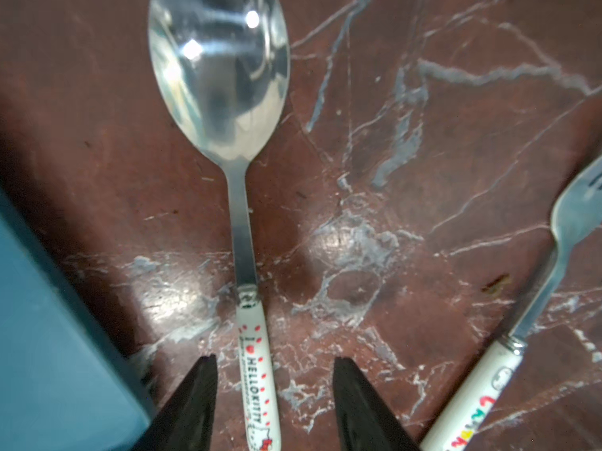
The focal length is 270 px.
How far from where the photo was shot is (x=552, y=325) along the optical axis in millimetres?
138

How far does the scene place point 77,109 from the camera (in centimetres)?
7.4

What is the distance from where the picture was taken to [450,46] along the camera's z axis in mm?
88

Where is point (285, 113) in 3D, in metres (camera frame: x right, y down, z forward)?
(-0.006, -0.034, 0.086)

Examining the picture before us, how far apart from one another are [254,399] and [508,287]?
11.7 centimetres

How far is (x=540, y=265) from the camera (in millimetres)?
124

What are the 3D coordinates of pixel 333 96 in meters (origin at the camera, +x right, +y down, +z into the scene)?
(0.010, -0.039, 0.087)

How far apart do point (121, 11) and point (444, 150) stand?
0.109 m

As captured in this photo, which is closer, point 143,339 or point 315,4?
point 315,4

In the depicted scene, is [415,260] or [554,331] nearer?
[415,260]

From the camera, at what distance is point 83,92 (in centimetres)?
7.3

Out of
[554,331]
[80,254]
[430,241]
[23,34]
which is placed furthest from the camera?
[554,331]

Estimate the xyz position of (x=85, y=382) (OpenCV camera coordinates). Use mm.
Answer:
(-88, 60, 101)

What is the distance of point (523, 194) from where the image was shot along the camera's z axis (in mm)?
111

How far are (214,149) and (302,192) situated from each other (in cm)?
3.3

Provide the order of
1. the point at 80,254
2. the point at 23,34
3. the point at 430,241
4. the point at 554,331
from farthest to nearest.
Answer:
the point at 554,331 → the point at 430,241 → the point at 80,254 → the point at 23,34

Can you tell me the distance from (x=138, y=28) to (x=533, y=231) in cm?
15.7

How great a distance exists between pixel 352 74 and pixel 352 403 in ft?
0.301

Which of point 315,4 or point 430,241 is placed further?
point 430,241

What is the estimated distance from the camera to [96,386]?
0.103 metres

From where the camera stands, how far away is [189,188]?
8.8 centimetres

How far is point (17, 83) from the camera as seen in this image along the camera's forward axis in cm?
6.9

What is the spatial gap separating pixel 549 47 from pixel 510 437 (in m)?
0.180
